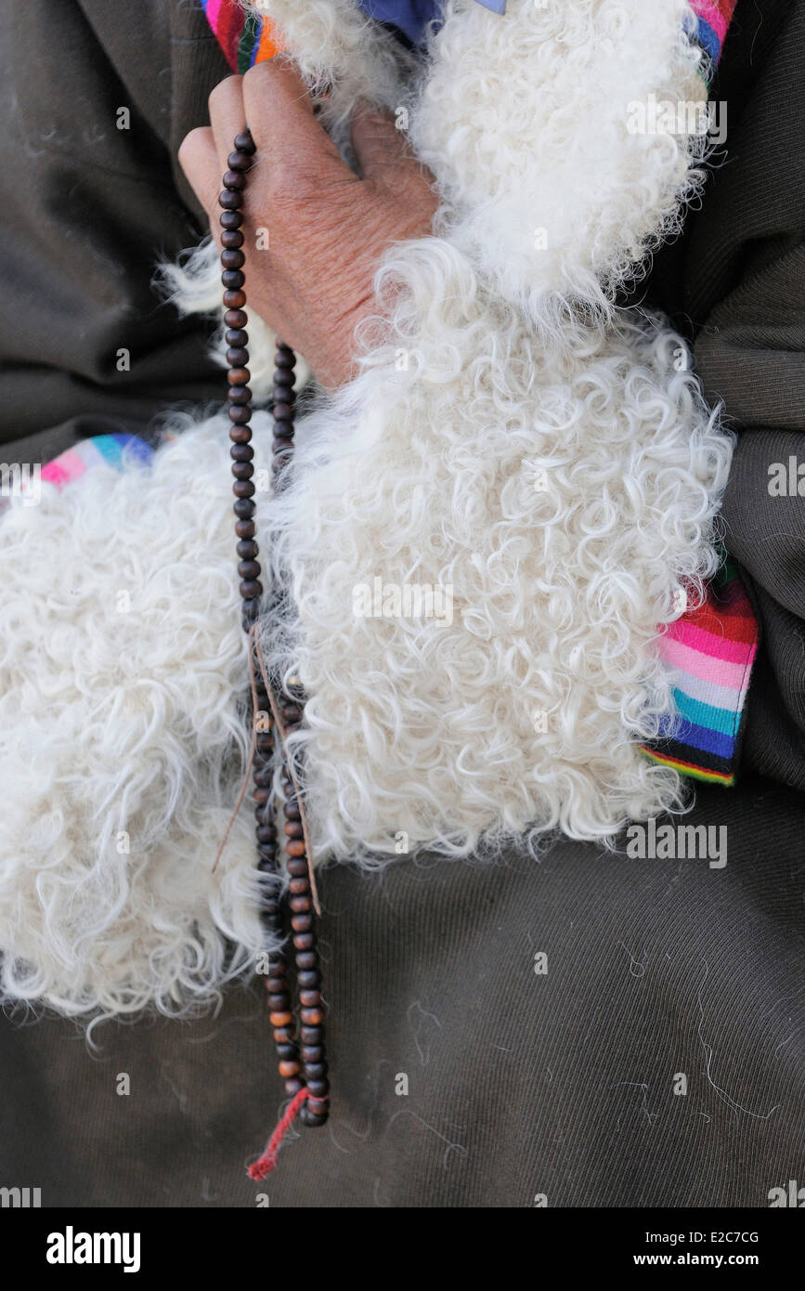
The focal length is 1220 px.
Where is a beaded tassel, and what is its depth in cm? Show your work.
Pixel: (304, 935)
Edge pixels: (241, 137), (272, 1167)
Span in pixels = sqrt((272 - 241)**2 + (1167 - 137)**2) = 1030 px
Physical span ~ 32.5 cm
Distance = focal length * physical span / span in pixels = 1220 * 32.5 / 1030 = 38.5 cm
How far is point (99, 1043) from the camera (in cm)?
42.2
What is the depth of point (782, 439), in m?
0.35
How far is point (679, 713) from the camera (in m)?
0.36
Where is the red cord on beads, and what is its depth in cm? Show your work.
Pixel: (277, 1139)
Edge pixels: (254, 1180), (305, 1086)
Span in pixels = sqrt((305 - 254)**2 + (1180 - 1086)**2) = 107 px
Physical span ~ 3.5 cm
Distance = focal length * physical span / span in pixels = 1220 * 3.5 / 107 = 39.9 cm
